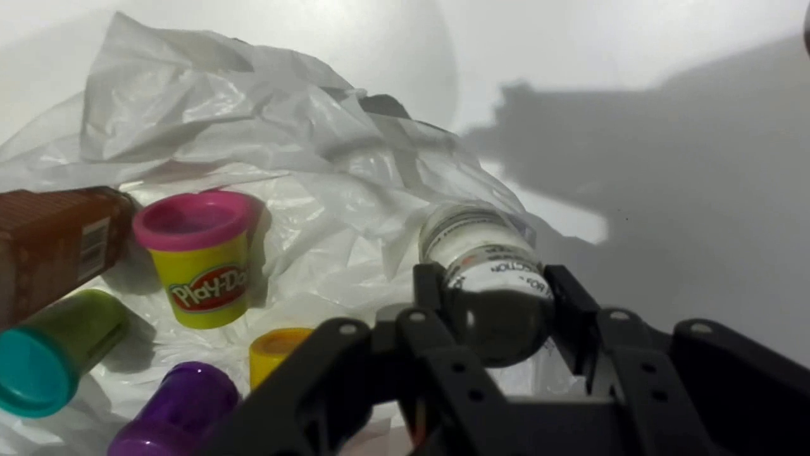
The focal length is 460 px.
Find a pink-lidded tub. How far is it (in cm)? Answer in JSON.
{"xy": [196, 259], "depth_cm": 20.6}
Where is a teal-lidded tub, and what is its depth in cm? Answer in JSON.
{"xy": [51, 360], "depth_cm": 22.0}
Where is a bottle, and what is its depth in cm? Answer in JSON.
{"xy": [497, 272], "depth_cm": 15.2}
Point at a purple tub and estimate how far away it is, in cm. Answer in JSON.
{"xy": [181, 411], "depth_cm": 25.0}
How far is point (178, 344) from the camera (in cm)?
27.3
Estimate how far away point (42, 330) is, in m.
0.222
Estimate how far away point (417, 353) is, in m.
0.104
